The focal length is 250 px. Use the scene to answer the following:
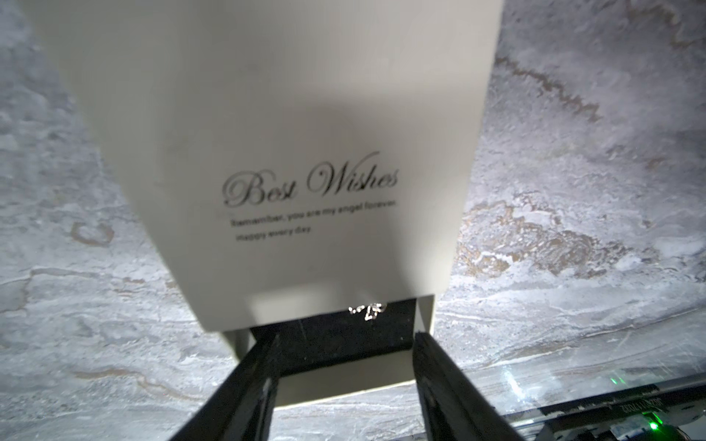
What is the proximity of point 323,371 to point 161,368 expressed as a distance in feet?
0.312

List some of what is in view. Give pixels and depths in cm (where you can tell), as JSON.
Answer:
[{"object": "jewelry box", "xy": [291, 114]}, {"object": "marbled bench", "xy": [572, 228], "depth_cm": 12.6}, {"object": "earrings", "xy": [371, 309]}]

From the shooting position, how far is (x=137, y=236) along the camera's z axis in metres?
0.097

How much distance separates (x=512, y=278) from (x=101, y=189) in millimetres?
192

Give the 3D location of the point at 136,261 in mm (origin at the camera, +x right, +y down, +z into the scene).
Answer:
(-88, 21, 103)

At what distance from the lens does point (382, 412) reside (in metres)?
0.200

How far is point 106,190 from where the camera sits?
0.286 ft

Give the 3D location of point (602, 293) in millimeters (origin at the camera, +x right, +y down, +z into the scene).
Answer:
(162, 51, 157)

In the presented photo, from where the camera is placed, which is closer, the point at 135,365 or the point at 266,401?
the point at 266,401

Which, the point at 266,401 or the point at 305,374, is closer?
the point at 266,401

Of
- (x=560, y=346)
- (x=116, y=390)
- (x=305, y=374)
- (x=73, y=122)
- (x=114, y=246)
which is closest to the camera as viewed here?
(x=73, y=122)

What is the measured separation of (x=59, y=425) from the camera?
0.506 ft

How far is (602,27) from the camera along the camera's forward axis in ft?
0.268

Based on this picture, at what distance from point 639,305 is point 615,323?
18 millimetres

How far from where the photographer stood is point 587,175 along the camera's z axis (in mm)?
110

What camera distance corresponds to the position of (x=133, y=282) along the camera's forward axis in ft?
0.354

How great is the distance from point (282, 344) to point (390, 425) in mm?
174

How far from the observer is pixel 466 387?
6.6 cm
